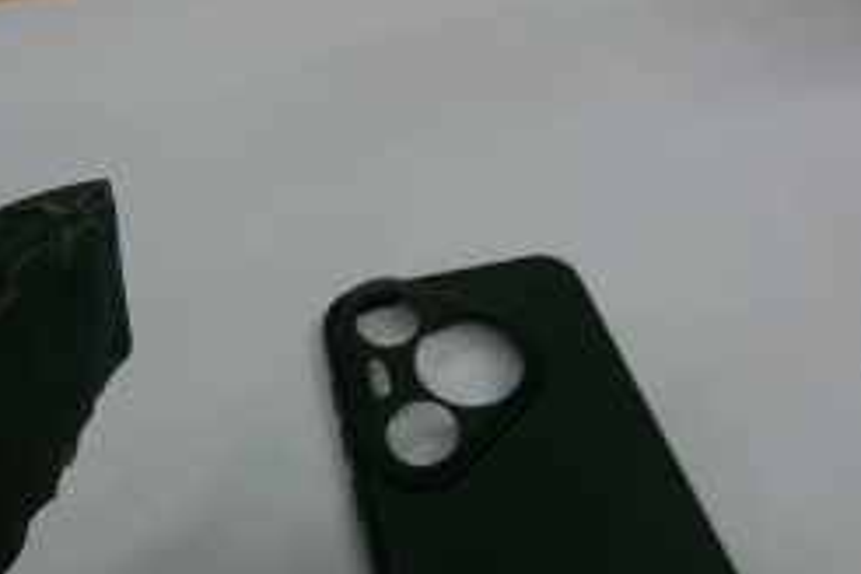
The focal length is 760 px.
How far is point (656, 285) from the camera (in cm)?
23.2
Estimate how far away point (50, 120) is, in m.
0.281
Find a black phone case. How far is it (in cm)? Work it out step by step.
Position in the image: (554, 516)
Opposite edges: (356, 472), (657, 428)
Span in the image = sqrt((657 - 356)^2 + (472 - 428)^2) = 304 px
Physical span: about 7.3 cm
Distance from the camera = focal length * physical span / span in the image = 760 * 7.3 / 304 = 18.2 cm
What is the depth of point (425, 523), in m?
0.166
